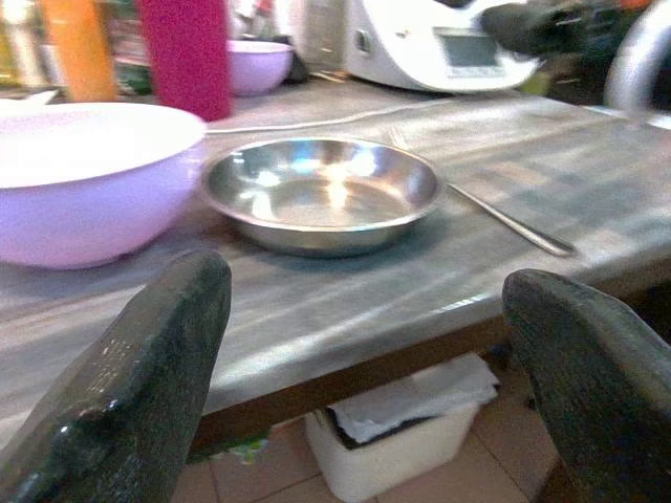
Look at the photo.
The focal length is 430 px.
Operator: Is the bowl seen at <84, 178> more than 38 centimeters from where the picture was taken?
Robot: no
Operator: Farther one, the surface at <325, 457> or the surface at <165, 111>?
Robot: the surface at <325, 457>
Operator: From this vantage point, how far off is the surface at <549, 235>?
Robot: approximately 28.9 centimeters
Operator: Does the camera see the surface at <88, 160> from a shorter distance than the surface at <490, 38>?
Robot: yes
